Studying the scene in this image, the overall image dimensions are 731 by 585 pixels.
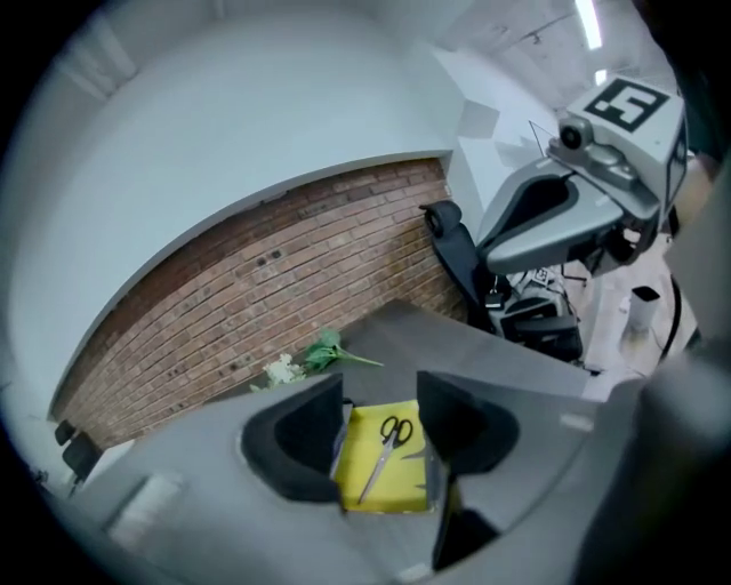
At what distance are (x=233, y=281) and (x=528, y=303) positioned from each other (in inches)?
48.44

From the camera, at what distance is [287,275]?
71.2 cm

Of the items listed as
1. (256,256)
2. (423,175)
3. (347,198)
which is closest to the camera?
(256,256)

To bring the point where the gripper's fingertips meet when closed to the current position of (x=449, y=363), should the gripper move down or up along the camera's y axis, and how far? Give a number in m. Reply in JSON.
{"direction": "down", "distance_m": 0.132}

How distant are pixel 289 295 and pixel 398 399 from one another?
611mm

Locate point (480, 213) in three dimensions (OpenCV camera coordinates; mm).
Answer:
(631, -458, 863)

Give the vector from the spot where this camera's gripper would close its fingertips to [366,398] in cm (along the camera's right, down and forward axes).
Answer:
(-2.4, 22.1, 29.0)

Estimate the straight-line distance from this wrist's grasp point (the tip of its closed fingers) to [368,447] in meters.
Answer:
0.302

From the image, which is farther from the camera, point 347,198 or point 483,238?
point 347,198

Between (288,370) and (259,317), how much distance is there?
0.985 feet

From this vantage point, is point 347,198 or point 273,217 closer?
point 273,217

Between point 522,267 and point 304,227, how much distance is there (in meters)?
0.780

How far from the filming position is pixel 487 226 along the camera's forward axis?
115mm

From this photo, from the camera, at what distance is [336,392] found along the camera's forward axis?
0.272 feet

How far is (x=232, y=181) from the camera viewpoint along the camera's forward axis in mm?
461

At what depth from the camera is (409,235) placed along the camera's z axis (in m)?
0.905

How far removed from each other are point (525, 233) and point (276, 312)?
0.831 metres

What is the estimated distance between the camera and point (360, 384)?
45.3 centimetres

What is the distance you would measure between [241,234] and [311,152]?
44.3cm

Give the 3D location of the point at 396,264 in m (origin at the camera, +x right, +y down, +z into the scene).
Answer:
(0.130, -0.142, 0.900)

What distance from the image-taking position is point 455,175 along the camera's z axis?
34.36 inches

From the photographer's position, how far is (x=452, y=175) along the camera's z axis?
88.9cm

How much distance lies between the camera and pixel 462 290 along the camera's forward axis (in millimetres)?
682

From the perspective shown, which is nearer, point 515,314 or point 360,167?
point 515,314

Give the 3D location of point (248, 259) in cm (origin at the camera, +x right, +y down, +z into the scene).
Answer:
(-53.1, -13.4, 64.0)

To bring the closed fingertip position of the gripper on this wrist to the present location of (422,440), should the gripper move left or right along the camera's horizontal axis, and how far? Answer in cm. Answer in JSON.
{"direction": "right", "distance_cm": 8.3}

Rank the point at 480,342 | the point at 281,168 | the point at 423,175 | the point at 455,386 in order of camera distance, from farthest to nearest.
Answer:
the point at 423,175 → the point at 281,168 → the point at 480,342 → the point at 455,386
